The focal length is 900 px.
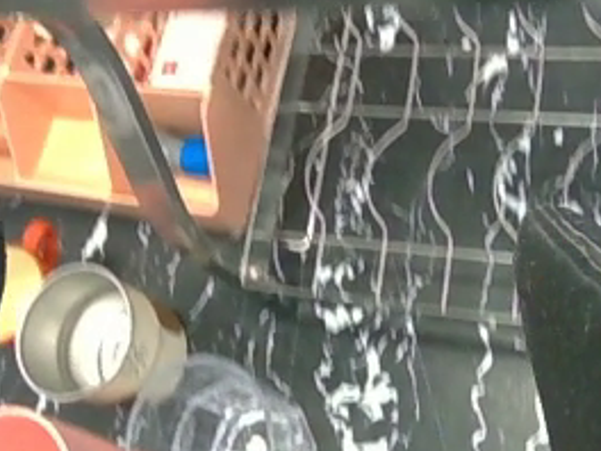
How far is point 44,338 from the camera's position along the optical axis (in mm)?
559

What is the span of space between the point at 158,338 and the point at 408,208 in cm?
17.2

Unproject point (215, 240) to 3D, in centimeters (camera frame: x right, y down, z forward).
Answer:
(-5.7, 0.9, 60.7)

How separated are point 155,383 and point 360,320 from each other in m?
0.13

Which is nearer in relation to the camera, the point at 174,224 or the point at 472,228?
the point at 174,224

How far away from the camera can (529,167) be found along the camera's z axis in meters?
0.54

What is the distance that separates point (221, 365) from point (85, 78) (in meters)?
0.24

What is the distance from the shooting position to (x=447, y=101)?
1.884 feet

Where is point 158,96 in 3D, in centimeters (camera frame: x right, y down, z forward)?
(-8.9, -8.1, 55.8)

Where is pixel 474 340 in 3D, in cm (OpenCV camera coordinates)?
(10.0, 6.5, 52.6)

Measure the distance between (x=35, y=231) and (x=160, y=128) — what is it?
4.21 inches

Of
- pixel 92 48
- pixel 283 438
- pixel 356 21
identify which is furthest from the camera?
pixel 356 21

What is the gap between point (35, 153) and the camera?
0.64 m

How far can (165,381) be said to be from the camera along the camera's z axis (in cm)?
57.3

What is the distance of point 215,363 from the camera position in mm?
576

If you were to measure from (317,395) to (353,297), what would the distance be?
0.06 metres

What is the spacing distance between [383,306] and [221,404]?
0.12 metres

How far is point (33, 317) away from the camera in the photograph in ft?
1.79

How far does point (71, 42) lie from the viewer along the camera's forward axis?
367 millimetres

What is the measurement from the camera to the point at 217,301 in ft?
1.94

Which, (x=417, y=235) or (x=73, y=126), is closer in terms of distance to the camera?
(x=417, y=235)

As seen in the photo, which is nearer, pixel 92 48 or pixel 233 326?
pixel 92 48

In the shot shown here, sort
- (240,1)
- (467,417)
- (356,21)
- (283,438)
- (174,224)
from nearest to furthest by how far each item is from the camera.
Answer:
1. (240,1)
2. (174,224)
3. (467,417)
4. (283,438)
5. (356,21)
